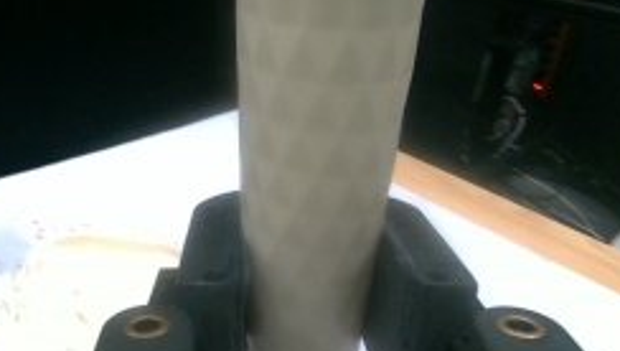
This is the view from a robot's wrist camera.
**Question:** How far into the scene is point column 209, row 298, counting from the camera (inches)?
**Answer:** Close to 2.9 in.

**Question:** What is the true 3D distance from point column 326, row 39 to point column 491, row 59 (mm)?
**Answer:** That's roughly 1913 mm.

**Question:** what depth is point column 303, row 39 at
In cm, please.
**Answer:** The depth is 6.6 cm.

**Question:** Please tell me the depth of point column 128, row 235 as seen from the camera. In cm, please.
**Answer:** The depth is 43.0 cm.

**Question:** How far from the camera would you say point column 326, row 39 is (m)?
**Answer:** About 0.066 m.

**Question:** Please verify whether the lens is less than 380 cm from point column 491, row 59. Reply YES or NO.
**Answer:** YES

